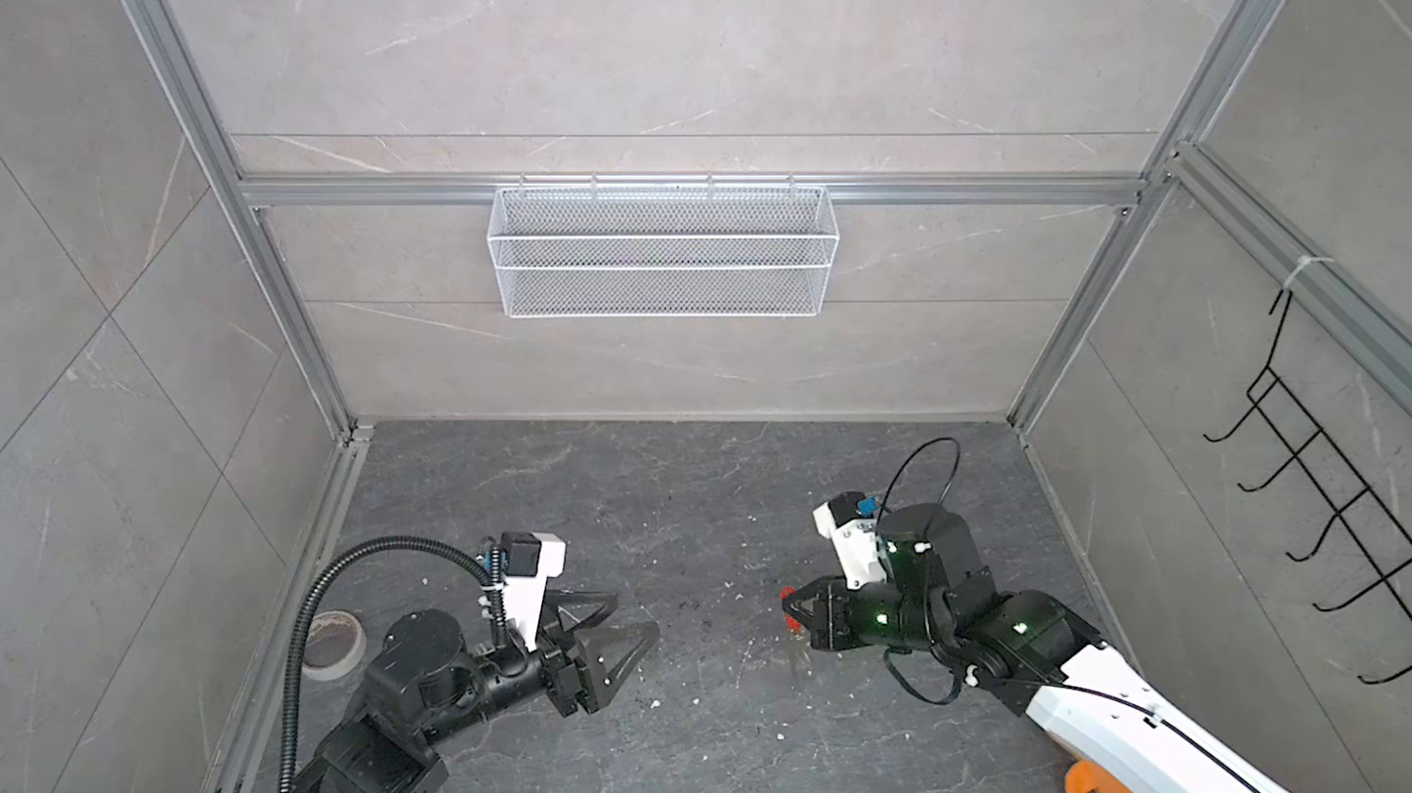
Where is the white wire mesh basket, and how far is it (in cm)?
(753, 261), 89.7 cm
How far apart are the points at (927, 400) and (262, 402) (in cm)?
104.3
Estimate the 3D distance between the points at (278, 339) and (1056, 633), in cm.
108.3
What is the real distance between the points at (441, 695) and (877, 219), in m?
0.841
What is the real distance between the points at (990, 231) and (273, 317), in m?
1.043
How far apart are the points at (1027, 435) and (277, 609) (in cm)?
127.5
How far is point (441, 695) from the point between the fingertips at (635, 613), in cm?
19.2
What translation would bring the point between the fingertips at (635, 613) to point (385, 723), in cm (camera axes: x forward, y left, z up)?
-10.6, 18.7, -6.3
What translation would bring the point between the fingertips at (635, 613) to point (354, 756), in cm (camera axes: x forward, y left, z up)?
-12.8, 20.2, -8.0
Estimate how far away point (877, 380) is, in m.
1.192
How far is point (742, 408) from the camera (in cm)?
124.9
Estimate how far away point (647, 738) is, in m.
0.888
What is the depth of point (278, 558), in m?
1.077
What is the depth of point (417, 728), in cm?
51.3
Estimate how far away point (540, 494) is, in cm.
113.2
